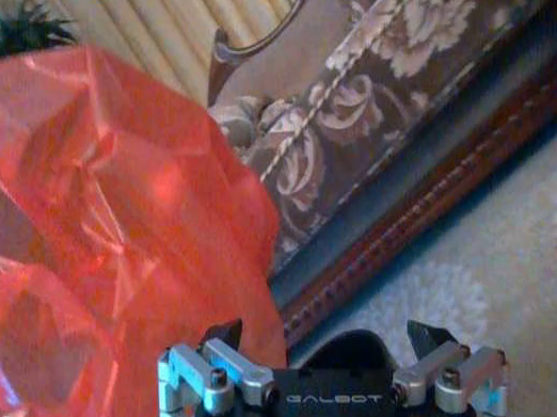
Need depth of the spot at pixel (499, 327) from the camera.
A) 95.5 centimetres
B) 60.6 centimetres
B
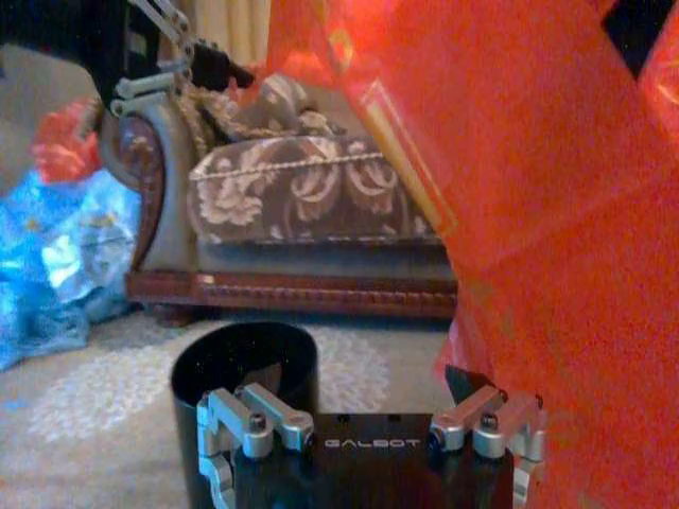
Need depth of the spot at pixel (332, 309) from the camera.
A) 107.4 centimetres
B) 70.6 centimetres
A
